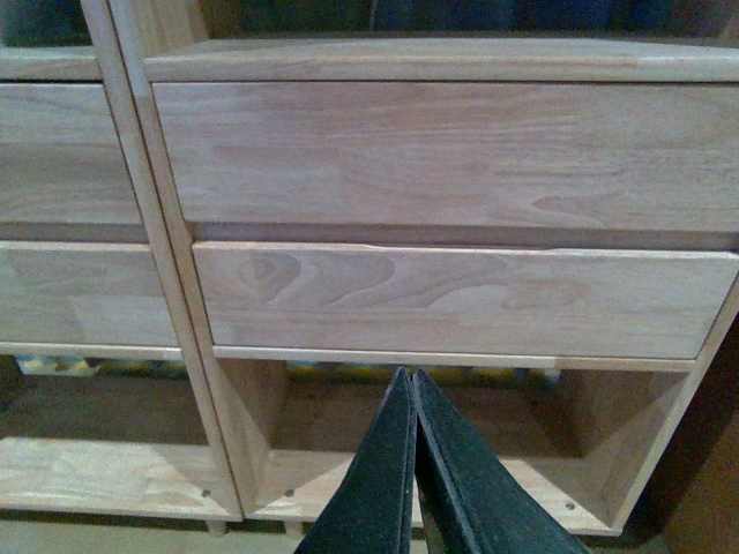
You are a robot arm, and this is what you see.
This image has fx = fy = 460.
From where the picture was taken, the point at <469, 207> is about 42.5 centimeters away.
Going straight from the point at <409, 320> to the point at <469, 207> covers 14.3 centimeters.
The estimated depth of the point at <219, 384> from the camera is 57.4 centimeters.
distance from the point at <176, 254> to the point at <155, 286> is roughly 5.5 centimeters
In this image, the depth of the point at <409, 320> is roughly 50.0 centimeters.
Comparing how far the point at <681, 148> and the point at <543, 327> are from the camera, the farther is the point at <543, 327>.
